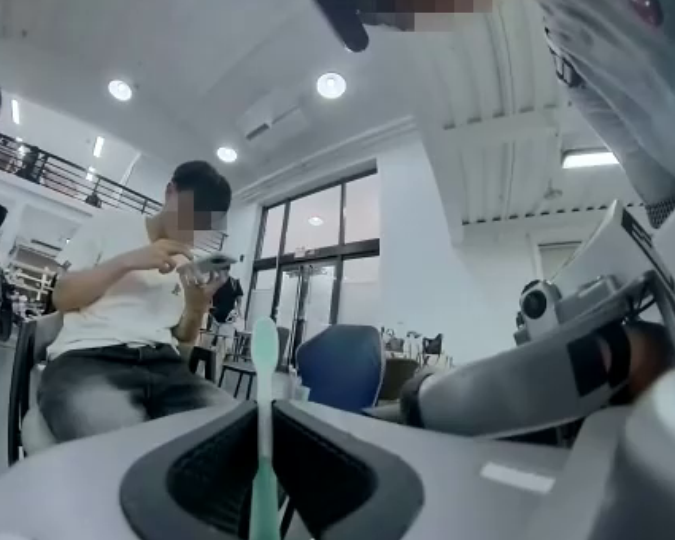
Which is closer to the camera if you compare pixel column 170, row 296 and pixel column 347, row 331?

pixel column 170, row 296

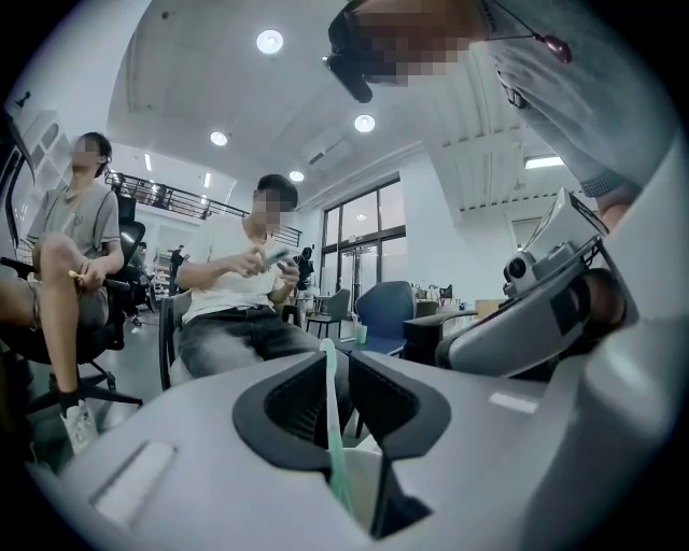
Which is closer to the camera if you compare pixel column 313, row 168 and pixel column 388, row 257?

pixel column 388, row 257

